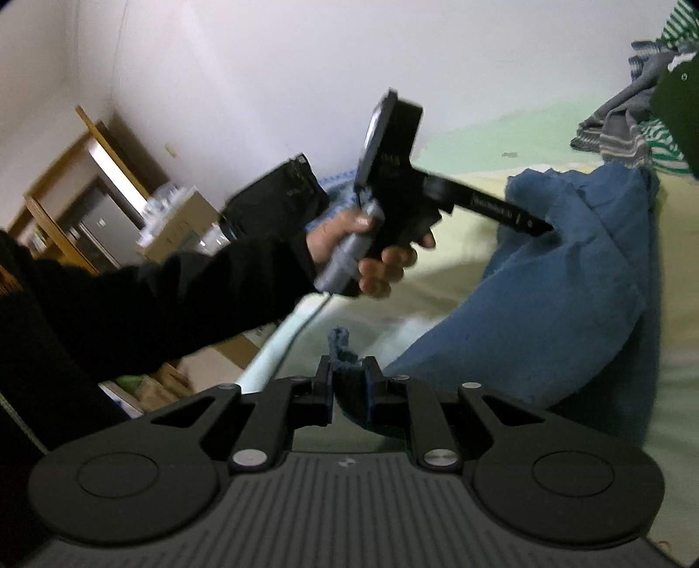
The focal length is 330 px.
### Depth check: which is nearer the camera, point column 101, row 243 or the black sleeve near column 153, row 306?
The black sleeve near column 153, row 306.

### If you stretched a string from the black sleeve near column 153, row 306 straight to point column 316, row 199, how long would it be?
Straight line: 51.6 centimeters.

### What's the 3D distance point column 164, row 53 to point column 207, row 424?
Roughly 153.1 centimeters in a straight line.

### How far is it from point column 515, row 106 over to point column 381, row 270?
About 56.7 centimeters apart.

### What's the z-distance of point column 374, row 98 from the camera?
75.2 centimeters from the camera.

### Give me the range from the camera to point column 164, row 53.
About 93.8 centimeters from the camera.

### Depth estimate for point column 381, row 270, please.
I'd say 29.8 centimeters.

